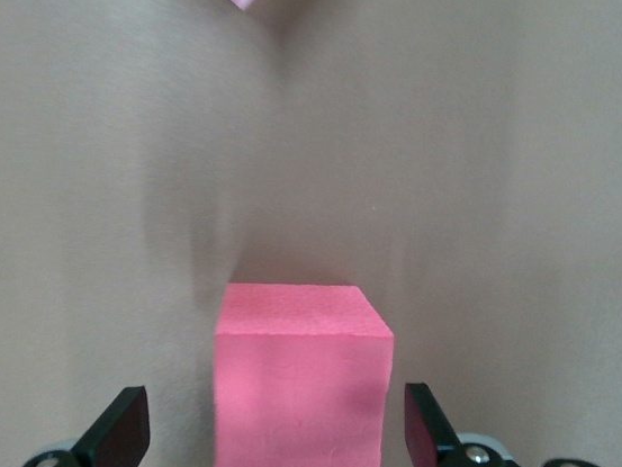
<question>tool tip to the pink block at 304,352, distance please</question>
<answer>0.034 m</answer>
